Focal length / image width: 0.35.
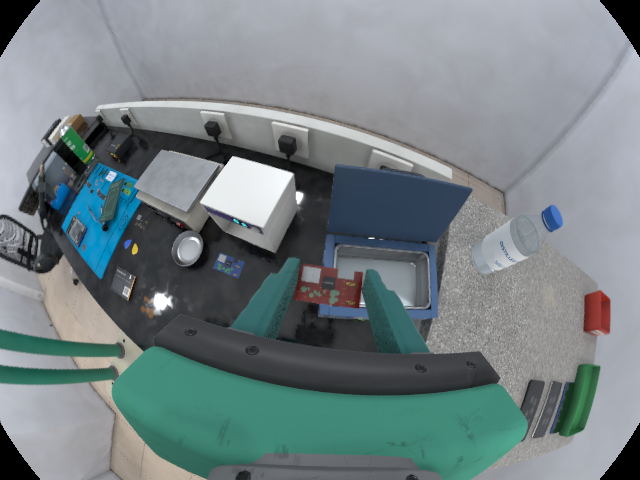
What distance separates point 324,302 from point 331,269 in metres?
0.033

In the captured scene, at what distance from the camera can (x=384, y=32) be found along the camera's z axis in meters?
0.882

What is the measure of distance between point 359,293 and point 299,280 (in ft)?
0.192

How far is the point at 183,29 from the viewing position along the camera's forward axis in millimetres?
1052

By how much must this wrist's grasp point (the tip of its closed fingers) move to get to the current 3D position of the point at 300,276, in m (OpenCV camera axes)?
(-0.029, 0.002, 0.004)

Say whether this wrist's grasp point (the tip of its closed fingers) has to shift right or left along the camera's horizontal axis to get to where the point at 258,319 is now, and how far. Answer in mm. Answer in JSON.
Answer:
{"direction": "left", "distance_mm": 40}

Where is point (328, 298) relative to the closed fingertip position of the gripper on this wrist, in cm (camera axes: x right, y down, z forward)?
(-0.3, 2.1, -0.2)

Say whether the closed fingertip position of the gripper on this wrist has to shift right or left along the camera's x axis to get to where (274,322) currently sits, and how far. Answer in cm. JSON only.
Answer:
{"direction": "left", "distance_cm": 3.5}

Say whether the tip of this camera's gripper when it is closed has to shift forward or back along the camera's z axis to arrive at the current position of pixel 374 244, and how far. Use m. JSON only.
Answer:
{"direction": "forward", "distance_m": 0.117}

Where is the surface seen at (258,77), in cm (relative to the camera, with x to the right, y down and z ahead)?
(-52.7, -139.3, 149.7)

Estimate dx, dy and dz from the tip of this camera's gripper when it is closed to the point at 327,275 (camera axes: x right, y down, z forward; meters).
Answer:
(-0.004, 0.001, 0.006)

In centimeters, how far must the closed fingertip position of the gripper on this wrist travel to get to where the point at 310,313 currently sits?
21.4

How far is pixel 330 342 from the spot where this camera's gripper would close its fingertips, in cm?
22.6

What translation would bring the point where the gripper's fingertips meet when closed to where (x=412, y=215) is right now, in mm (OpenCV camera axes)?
(112, -66, 71)

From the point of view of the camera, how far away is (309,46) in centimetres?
113.2

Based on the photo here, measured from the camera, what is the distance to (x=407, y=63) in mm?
1021

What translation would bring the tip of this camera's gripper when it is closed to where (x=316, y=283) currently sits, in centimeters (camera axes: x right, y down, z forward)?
(-1.4, 0.8, 0.2)

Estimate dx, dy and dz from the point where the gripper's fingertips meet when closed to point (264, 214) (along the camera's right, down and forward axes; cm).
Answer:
(-9.5, -7.2, 12.3)

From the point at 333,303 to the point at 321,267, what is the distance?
0.037m

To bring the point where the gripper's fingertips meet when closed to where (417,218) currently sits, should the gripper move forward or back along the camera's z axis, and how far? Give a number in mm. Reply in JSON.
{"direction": "forward", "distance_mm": 74}
